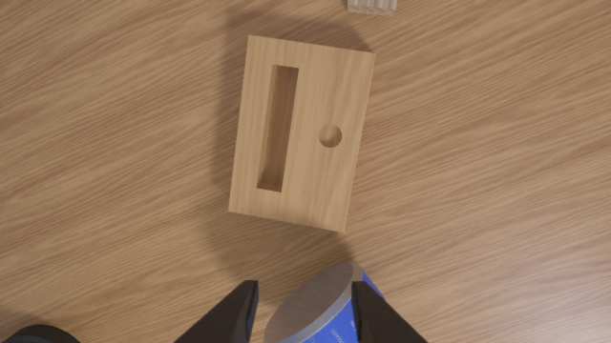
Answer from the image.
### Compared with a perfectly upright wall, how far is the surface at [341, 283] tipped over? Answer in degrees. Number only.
0

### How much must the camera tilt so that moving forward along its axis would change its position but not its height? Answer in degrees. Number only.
76

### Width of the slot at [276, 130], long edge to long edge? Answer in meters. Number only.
0.02

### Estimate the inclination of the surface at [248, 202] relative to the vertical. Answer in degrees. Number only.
90

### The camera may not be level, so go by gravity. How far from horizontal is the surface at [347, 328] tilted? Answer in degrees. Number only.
34

